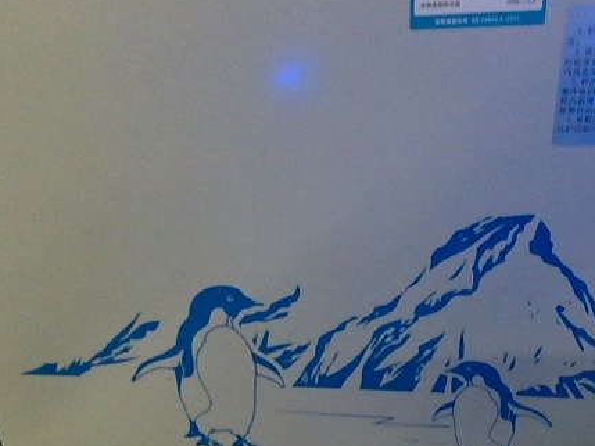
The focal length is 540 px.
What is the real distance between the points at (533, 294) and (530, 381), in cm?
5.9
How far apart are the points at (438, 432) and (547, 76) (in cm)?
24.2
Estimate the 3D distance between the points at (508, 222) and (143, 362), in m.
0.259
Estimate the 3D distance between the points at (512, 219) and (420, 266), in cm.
5.9
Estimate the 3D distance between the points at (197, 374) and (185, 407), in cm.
4.5
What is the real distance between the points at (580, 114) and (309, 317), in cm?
19.6
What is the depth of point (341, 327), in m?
0.348
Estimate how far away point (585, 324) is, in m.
0.333
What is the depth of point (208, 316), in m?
0.357
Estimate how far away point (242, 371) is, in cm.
36.7
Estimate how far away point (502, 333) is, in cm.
35.0
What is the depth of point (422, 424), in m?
0.393
